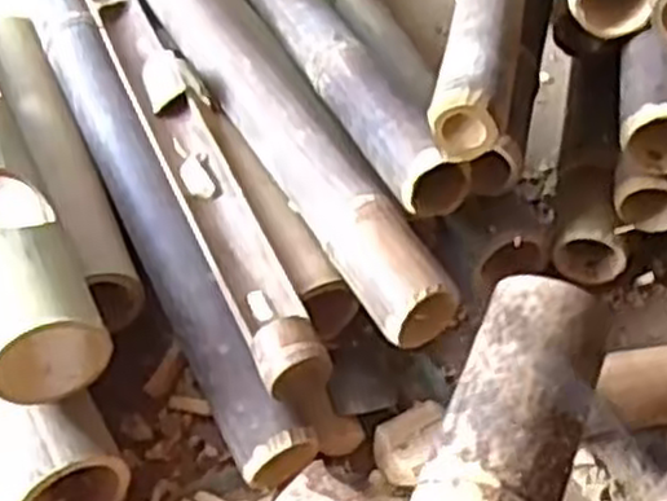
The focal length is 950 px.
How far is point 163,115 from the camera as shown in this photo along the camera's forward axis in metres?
0.830

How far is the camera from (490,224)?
76.4cm

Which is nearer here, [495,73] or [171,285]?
[495,73]

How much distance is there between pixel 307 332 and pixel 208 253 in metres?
0.121

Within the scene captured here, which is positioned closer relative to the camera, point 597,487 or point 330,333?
point 597,487

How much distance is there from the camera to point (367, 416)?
2.366ft

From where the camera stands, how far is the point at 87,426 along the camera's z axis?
67.0cm

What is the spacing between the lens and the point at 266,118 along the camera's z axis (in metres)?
0.775

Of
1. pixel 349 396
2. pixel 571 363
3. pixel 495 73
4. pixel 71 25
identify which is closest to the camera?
pixel 571 363

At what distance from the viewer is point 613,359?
0.697 m

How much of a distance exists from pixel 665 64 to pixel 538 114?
0.716 feet

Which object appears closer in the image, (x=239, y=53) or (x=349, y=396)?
(x=349, y=396)

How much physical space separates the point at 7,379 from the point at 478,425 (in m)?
0.303

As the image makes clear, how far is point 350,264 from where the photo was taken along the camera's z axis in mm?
695

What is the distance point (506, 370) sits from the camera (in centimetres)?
56.3

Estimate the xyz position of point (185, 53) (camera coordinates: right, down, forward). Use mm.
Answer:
(-133, -177, 853)

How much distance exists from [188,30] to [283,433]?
390mm

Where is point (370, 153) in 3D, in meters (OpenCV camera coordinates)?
(0.029, -0.075, 0.728)

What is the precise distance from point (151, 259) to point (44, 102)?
197mm

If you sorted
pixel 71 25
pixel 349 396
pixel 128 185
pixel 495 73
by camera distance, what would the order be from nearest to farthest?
pixel 495 73 < pixel 349 396 < pixel 128 185 < pixel 71 25

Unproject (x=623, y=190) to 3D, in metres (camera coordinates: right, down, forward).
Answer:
(0.233, -0.048, 0.749)

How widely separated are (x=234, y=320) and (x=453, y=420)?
0.204m

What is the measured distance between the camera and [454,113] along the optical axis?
64.1cm
